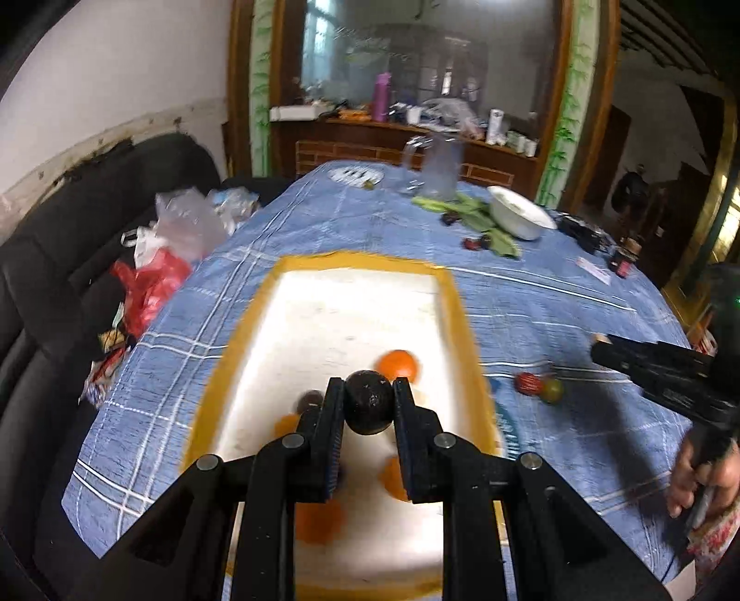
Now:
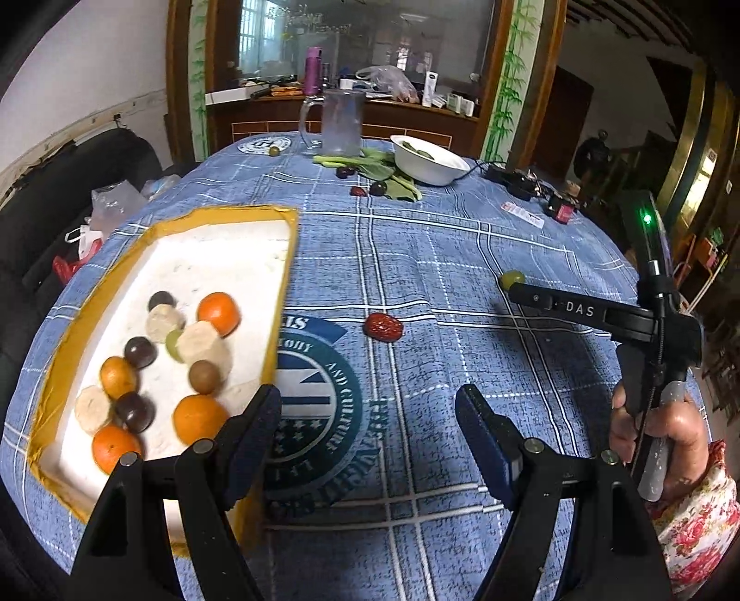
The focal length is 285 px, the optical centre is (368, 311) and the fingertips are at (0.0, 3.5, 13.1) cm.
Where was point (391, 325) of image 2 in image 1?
[536, 383]
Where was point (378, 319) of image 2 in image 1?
[526, 378]
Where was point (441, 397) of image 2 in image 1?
[571, 439]
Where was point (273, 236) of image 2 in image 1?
[417, 288]
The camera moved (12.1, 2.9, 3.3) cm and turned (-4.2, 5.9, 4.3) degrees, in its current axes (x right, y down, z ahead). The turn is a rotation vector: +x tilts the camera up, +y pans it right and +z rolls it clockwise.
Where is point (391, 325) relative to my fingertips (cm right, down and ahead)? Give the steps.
Match in image 1: (536, 383)
Lens distortion: too large to triangulate
Depth by eye ≈ 21.5 cm
Right of the camera = (x - centre x) · depth / focal length = (391 - 368) · 21.5 / 285 = 1.7 cm
Down from the camera = (y - centre y) · depth / focal length = (325 - 311) · 21.5 / 285 = 1.1 cm
Offset = (right, down, depth) - fingertips = (1.7, 1.1, 21.5) - (0.0, 3.5, 13.1) = (1.7, -2.4, 8.4) cm
If I closed now, would that point be between the fingertips? no
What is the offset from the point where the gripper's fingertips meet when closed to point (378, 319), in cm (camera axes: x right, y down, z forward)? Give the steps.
Match in image 1: (526, 378)
Lens distortion: too large to triangulate
Depth by eye ≈ 21.7 cm
Right of the camera = (x - centre x) · depth / focal length = (378 - 368) · 21.7 / 285 = 0.8 cm
Down from the camera = (y - centre y) · depth / focal length = (319 - 311) · 21.7 / 285 = 0.6 cm
Offset = (right, down, depth) - fingertips = (0.8, 0.6, 21.7) - (0.0, 3.5, 13.1) = (0.8, -2.9, 8.6) cm
If I closed now, would that point be between the fingertips? no
